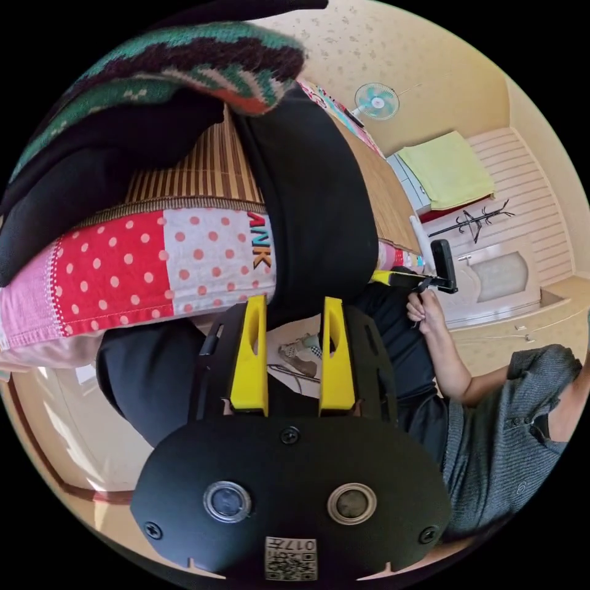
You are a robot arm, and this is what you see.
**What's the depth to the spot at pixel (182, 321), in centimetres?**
19.5 centimetres.

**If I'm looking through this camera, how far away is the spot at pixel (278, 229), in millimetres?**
226 millimetres.

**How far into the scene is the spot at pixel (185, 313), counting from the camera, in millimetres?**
177 millimetres.

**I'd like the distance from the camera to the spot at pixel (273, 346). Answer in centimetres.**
105.0 centimetres.

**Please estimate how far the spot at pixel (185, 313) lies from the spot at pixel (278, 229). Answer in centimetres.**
16.1 centimetres.

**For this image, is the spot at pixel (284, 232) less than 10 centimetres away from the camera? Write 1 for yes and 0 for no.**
0

